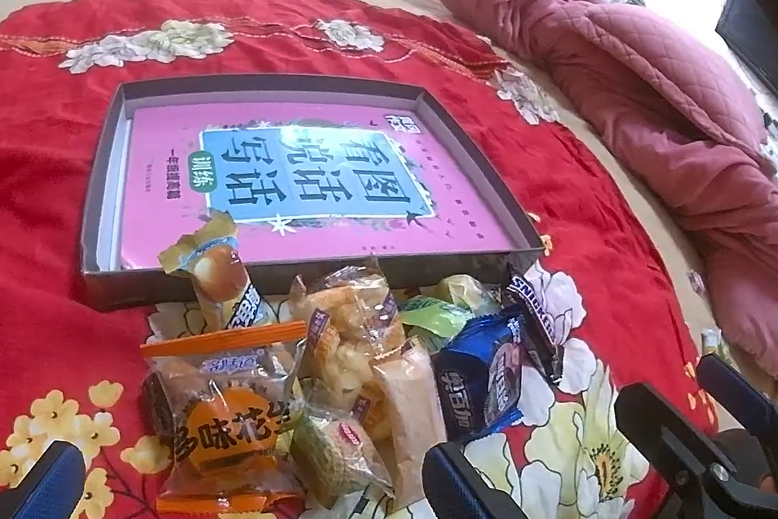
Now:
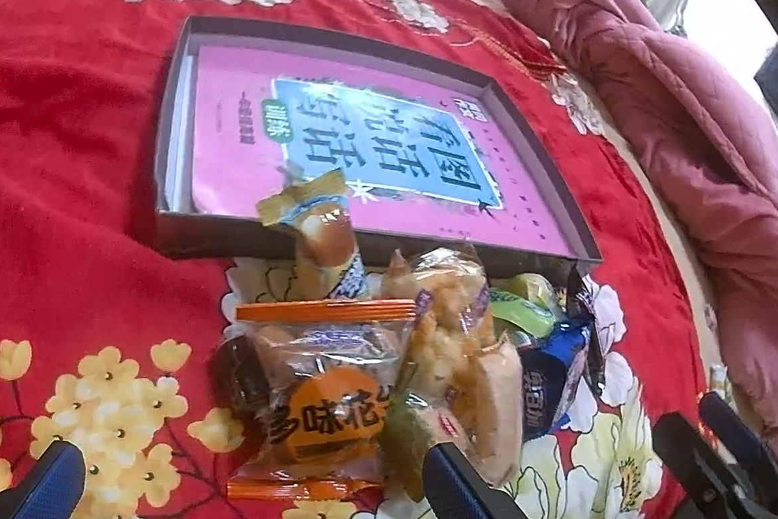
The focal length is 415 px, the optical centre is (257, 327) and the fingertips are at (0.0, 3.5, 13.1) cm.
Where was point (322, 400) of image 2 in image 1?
[214, 419]
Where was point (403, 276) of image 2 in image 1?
[303, 299]
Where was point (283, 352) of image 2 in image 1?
[182, 381]
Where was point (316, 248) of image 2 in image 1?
[208, 287]
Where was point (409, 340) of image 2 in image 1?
[306, 358]
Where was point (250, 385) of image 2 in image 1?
[164, 413]
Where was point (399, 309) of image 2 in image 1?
[291, 330]
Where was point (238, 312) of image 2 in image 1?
[143, 350]
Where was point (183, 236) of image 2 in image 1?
[110, 292]
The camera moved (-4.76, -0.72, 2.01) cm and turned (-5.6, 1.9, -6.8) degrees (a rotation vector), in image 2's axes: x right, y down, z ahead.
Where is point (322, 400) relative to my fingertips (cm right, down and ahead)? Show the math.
Same point in image 1: (214, 419)
Lens distortion: small
With the camera's turn undone = (214, 419) rotated by (5.6, -1.9, 6.8) degrees = (193, 371)
Parallax in x = 193 - 322 = -129 px
Pixels from centre = 193 - 257 = -64 px
Depth = (focal length * move right - pixels from centre * move ahead) / parallax = (415 * (-4.76) - (-64) * 2.01) / (-129) = (-1975.4 - (-128.64)) / (-129) = -1846.76 / (-129) = 14.3 cm
Right of the camera = (x - centre x) * depth / focal length = (322 - 257) * 14.3 / 415 = 2.2 cm
Down from the camera = (y - centre y) * depth / focal length = (400 - 327) * 14.3 / 415 = 2.5 cm
From the fingertips = (right, down, depth) - fingertips = (2.2, 2.5, 14.3) - (0.0, 3.5, 13.1) = (2.2, -1.0, 1.2) cm
Would the fingertips close on that exact spot? maybe
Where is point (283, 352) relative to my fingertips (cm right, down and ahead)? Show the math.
Same point in image 1: (182, 381)
Lens distortion: small
With the camera's turn undone = (182, 381) rotated by (5.6, -1.9, 6.8) degrees = (165, 330)
Parallax in x = 165 - 283 = -118 px
Pixels from centre = 165 - 257 = -92 px
Depth = (focal length * move right - pixels from centre * move ahead) / parallax = (415 * (-4.76) - (-92) * 2.01) / (-118) = (-1975.4 - (-184.92)) / (-118) = -1790.48 / (-118) = 15.2 cm
Right of the camera = (x - centre x) * depth / focal length = (283 - 257) * 15.2 / 415 = 1.0 cm
Down from the camera = (y - centre y) * depth / focal length = (352 - 327) * 15.2 / 415 = 0.9 cm
From the fingertips = (right, down, depth) - fingertips = (1.0, 0.9, 15.2) - (0.0, 3.5, 13.1) = (1.0, -2.6, 2.1) cm
Would the fingertips close on that exact spot? no
